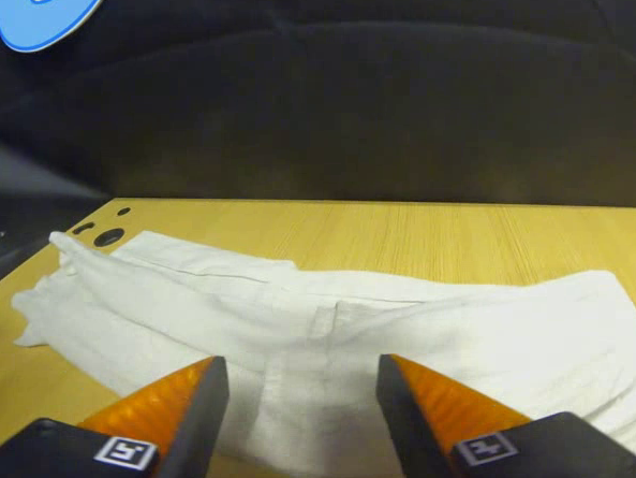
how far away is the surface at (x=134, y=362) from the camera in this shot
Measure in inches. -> 10.0
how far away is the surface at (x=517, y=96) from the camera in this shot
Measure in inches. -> 10.8
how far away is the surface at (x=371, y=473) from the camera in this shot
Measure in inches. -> 5.9
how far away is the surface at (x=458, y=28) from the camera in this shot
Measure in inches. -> 9.3
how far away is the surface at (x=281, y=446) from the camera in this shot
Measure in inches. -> 6.9
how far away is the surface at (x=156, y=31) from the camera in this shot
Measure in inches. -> 11.2
